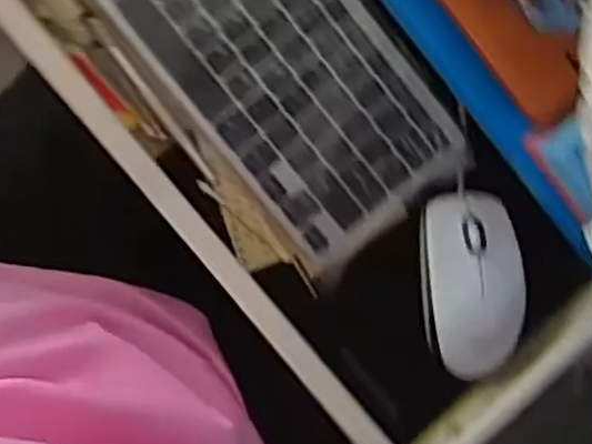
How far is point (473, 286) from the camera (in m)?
0.45
